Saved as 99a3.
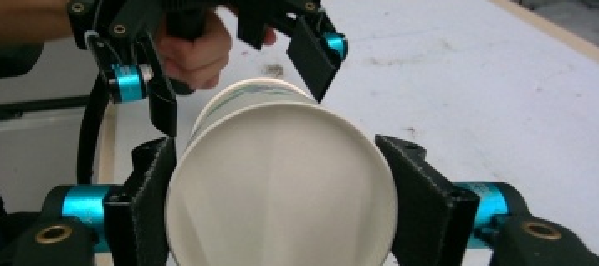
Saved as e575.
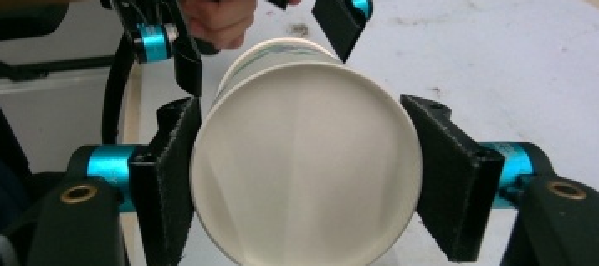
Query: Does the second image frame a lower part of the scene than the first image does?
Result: yes
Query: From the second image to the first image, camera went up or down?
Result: up
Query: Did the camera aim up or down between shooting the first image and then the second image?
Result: down
